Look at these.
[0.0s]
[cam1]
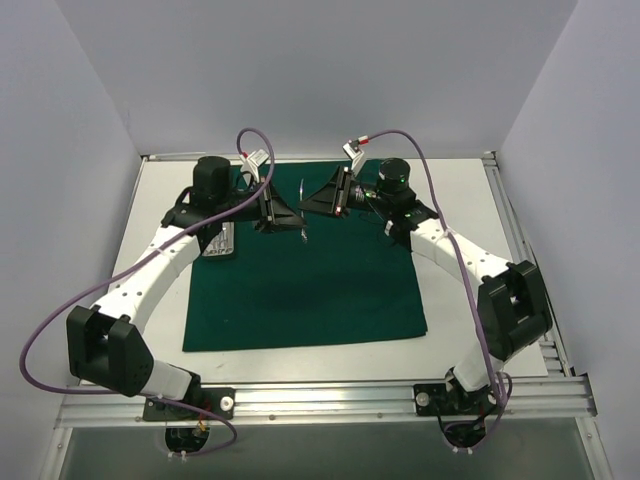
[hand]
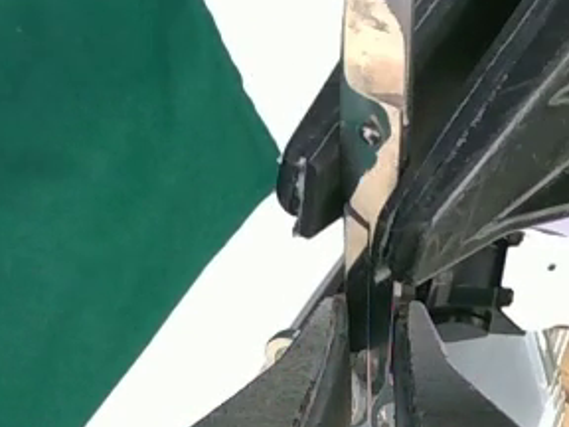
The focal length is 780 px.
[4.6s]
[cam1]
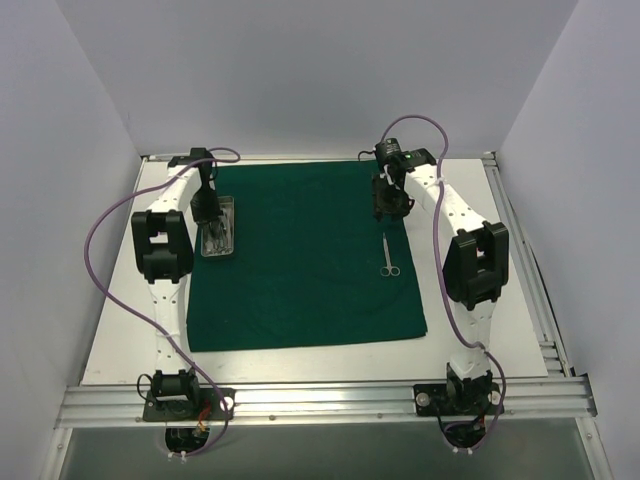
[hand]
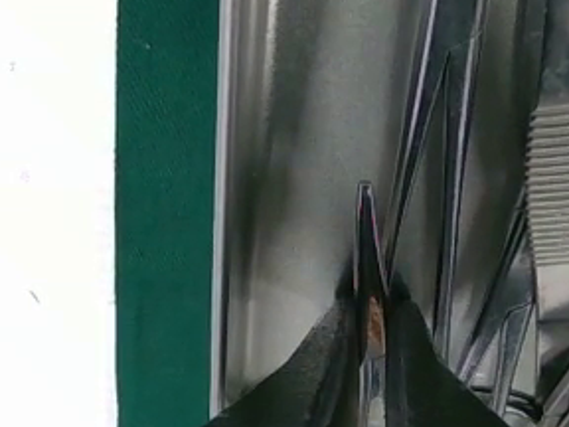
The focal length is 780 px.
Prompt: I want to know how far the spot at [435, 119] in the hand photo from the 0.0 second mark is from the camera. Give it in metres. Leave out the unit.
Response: 0.129

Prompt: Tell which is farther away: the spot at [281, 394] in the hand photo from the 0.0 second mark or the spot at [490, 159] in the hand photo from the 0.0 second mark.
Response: spot at [490, 159] in the hand photo from the 0.0 second mark

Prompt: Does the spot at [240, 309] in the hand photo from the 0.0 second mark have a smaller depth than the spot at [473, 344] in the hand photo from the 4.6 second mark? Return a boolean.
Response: false

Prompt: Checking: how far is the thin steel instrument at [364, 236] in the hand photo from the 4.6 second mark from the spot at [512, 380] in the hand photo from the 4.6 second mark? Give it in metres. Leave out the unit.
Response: 0.045

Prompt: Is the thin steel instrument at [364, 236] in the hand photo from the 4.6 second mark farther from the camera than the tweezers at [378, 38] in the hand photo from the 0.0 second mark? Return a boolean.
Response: true

